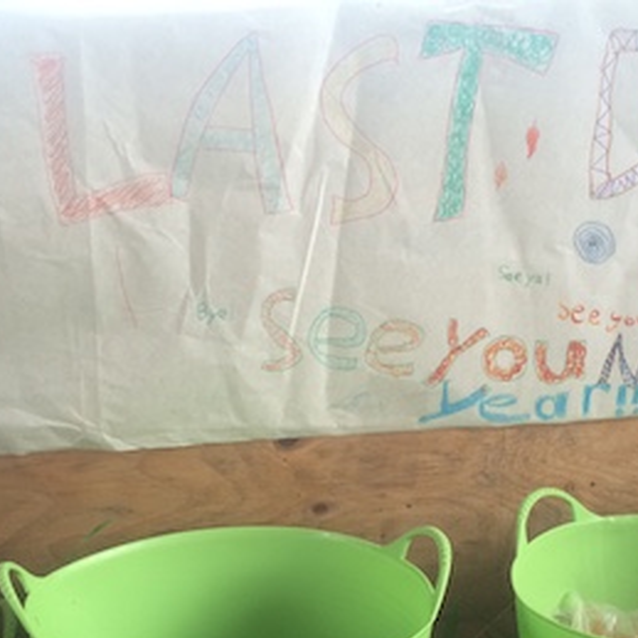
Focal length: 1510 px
Relative to the camera, the spot at <565, 412> sits at a depth of 1.43 meters.
distance from the green bucket rim at <242, 530> to the green tub handle at <442, 557> is roughly 0.21 meters
The depth of the green tub handle at <442, 557> is 1.28 meters.
Seen from the camera, the green bucket rim at <242, 530> lies at a depth of 1.39 meters.
The range from the camera to the spot at <185, 240> is 1.32 meters.
